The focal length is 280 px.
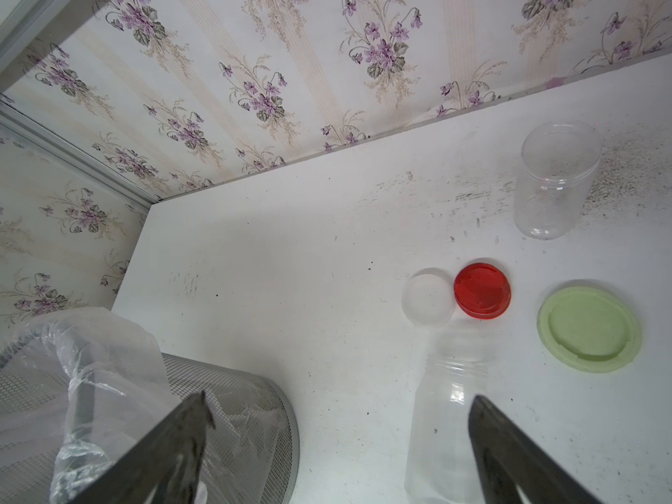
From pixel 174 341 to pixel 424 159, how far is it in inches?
22.48

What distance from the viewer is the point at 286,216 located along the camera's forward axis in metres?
0.56

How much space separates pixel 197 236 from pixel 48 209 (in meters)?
0.35

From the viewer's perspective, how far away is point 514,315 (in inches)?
13.05

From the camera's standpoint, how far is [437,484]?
30.1cm

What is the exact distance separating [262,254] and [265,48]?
0.33m

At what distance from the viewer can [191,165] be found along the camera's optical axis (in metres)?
0.72

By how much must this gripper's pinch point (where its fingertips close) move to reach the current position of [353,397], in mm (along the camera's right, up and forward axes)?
(23, -128, 277)

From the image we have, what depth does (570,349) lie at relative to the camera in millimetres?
293

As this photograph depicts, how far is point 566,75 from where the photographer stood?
1.470 feet

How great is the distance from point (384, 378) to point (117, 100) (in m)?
0.71

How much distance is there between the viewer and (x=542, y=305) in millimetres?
324

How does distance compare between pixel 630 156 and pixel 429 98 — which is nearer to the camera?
pixel 630 156

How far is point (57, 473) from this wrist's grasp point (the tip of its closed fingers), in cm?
18.0

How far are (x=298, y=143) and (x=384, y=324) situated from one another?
1.384ft

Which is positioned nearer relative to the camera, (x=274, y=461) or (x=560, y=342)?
(x=560, y=342)

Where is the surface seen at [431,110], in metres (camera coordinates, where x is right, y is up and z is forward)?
(0.176, 0.245, 0.522)

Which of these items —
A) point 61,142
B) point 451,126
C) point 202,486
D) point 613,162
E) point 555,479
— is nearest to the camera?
point 555,479

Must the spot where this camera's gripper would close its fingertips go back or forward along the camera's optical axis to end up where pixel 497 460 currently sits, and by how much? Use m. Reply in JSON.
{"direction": "back", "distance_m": 0.022}

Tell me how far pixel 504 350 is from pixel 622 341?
10.2 cm

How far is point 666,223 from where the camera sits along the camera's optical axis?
30.5 cm

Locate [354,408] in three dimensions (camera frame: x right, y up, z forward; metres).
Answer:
(0.024, -0.189, 0.368)

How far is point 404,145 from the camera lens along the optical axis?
1.655 feet

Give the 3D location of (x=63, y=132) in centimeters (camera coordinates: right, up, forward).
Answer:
(-63.7, 26.1, 65.3)

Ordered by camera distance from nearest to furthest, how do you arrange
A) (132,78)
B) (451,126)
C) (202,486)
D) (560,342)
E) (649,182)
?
(202,486) → (560,342) → (649,182) → (451,126) → (132,78)

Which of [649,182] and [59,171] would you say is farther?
[59,171]

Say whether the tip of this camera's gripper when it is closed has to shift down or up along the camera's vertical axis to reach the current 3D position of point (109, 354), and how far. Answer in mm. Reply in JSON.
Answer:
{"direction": "down", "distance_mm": 23}
